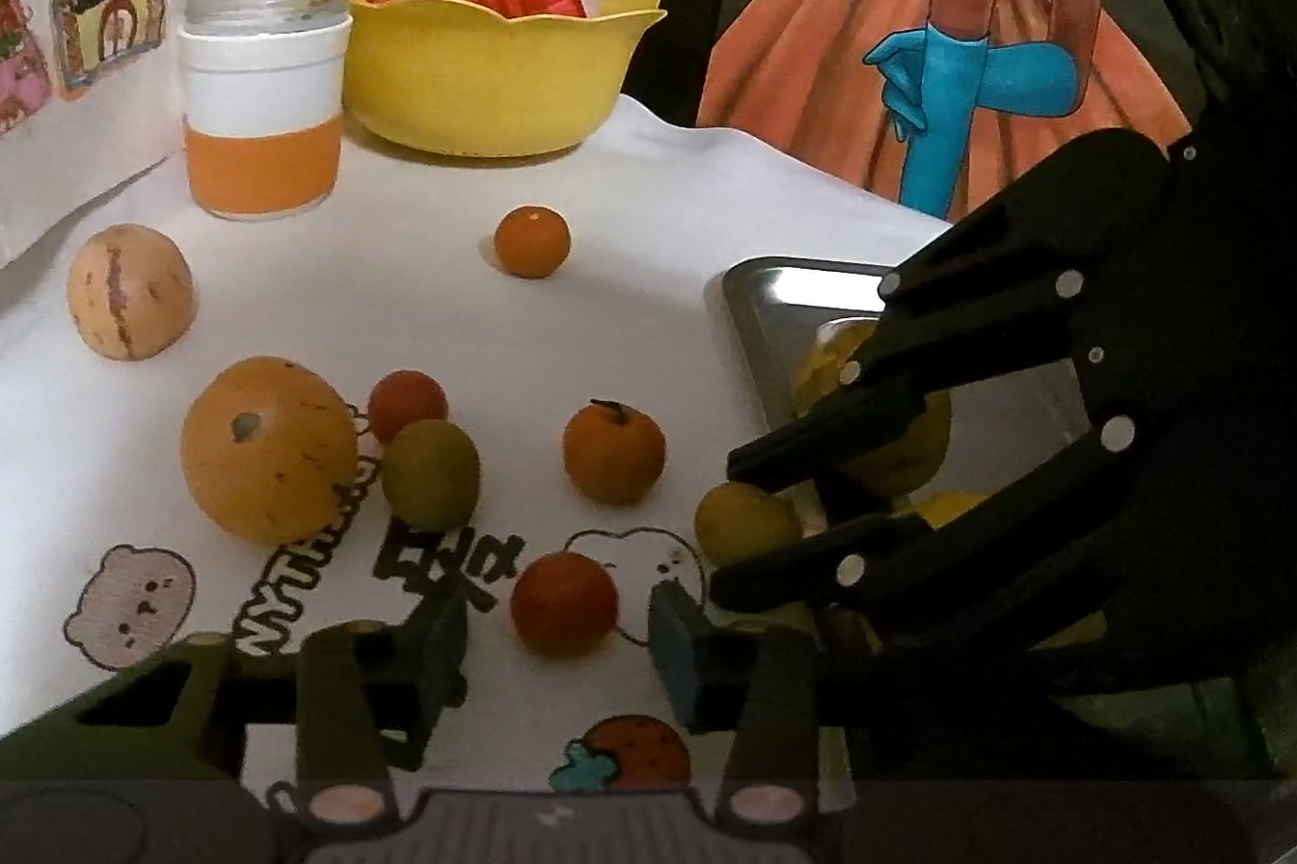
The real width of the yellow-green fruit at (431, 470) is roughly 2.5 cm.
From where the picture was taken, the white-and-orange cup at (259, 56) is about 25.5 cm away.
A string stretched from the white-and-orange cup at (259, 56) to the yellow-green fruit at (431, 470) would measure 20.5 cm.
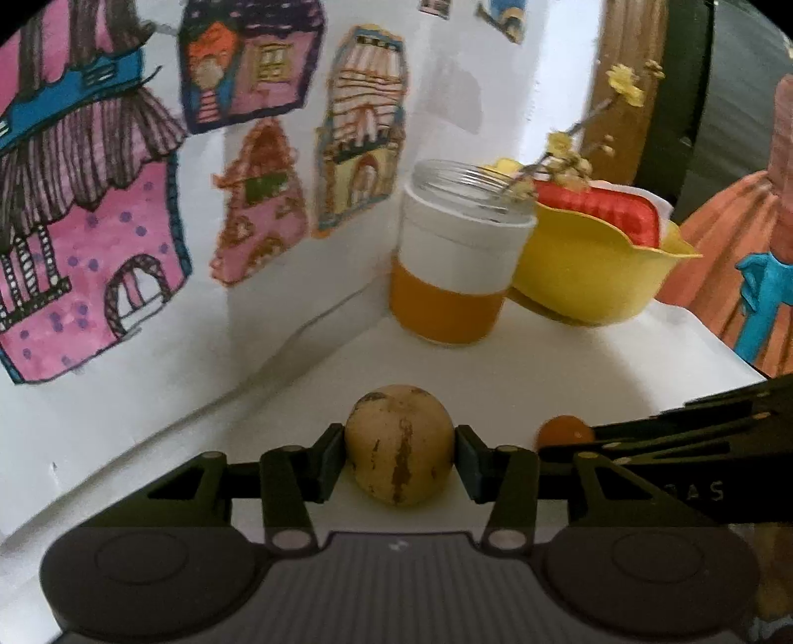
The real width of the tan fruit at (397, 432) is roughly 4.3 cm.
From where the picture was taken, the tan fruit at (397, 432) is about 13.4 cm away.
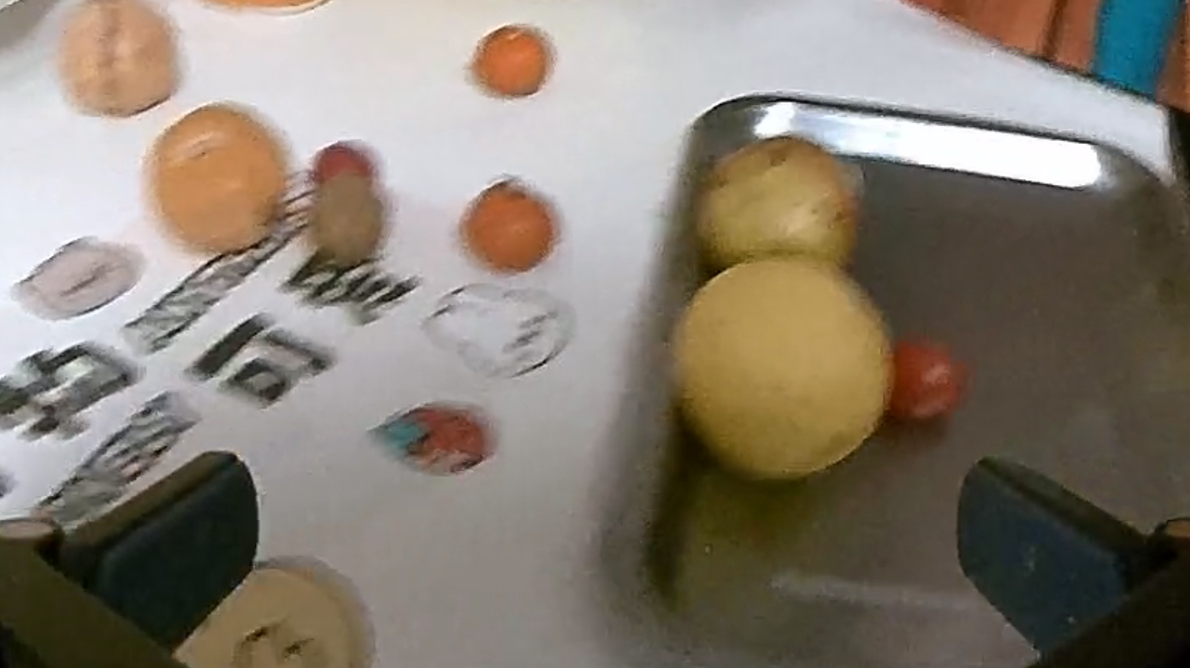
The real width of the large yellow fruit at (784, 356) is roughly 5.5 cm.
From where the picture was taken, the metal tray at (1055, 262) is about 39.6 cm away.
